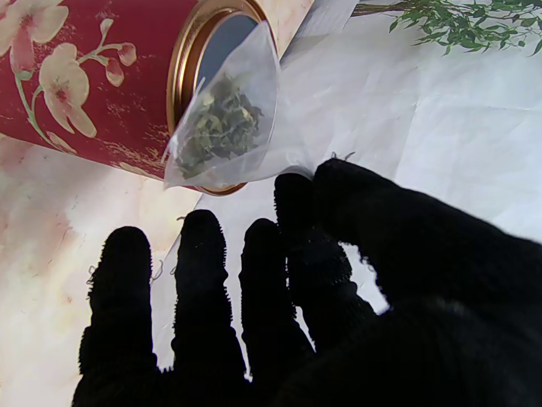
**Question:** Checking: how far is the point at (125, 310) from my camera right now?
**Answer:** ~0.103 meters

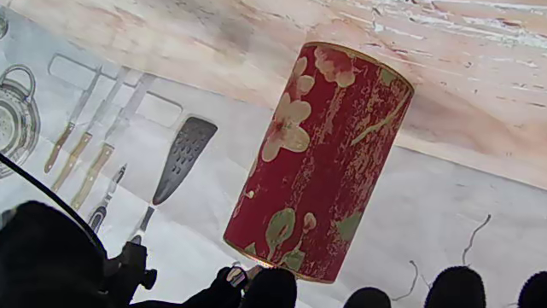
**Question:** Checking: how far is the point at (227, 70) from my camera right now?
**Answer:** ~0.611 meters

